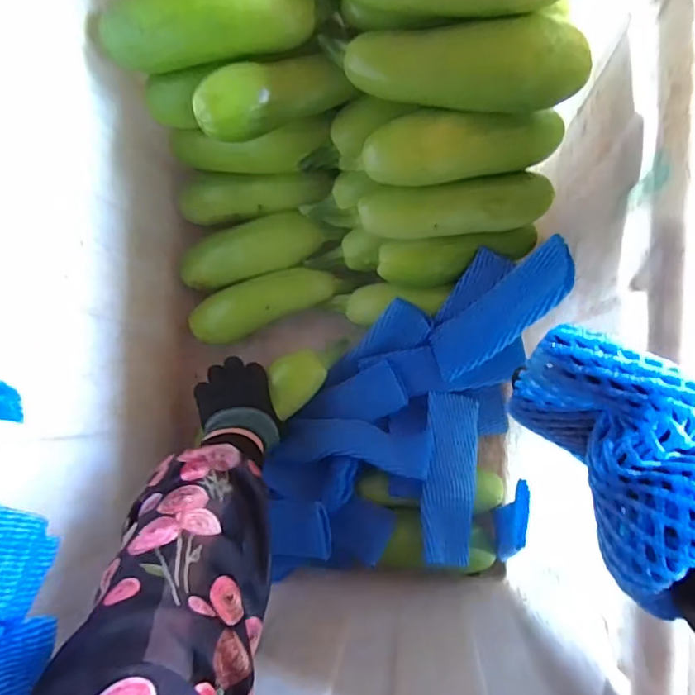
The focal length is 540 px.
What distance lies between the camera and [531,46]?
42.2 cm

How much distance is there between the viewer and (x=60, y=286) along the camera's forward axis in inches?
18.76

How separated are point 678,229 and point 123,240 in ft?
1.635

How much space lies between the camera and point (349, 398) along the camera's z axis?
62.4 cm

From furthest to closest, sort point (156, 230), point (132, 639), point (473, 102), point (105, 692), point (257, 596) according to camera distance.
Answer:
point (156, 230), point (473, 102), point (257, 596), point (132, 639), point (105, 692)

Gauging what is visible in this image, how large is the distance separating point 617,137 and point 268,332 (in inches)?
17.08

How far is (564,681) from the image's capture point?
37.7 cm

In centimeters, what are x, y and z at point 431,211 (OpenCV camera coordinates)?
(8.2, -13.0, 53.0)

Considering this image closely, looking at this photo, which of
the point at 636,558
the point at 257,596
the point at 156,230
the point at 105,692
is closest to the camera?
the point at 636,558

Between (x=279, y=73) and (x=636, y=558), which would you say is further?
(x=279, y=73)

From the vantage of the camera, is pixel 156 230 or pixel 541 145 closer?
pixel 541 145

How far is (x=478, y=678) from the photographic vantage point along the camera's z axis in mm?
389

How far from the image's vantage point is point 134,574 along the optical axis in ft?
1.082

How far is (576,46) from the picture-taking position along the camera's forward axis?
1.401ft

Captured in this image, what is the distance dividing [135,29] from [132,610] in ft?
1.501

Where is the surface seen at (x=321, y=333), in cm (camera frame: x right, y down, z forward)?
(-3.1, -1.5, 68.3)

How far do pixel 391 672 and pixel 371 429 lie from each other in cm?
25.6

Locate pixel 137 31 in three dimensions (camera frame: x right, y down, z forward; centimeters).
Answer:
(-17.6, -26.4, 48.3)

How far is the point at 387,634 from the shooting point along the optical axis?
474 millimetres

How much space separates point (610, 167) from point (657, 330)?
15.4 centimetres

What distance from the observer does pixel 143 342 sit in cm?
60.2

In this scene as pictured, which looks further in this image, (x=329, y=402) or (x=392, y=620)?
(x=329, y=402)

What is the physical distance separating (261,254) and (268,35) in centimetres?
22.2
